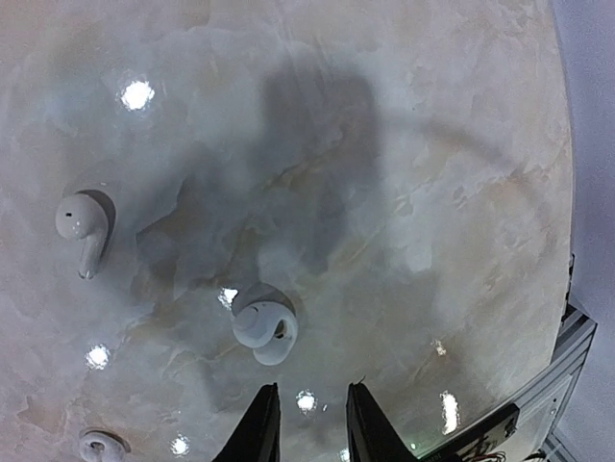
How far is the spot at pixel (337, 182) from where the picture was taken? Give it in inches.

4.5 in.

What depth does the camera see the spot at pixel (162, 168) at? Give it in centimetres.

9.8 cm.

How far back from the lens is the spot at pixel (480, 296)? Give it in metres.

0.158 m.

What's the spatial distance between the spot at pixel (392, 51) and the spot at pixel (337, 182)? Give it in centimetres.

5.2 cm.

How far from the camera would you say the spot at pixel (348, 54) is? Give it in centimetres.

10.0 cm.

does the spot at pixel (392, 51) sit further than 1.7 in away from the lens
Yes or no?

Yes.

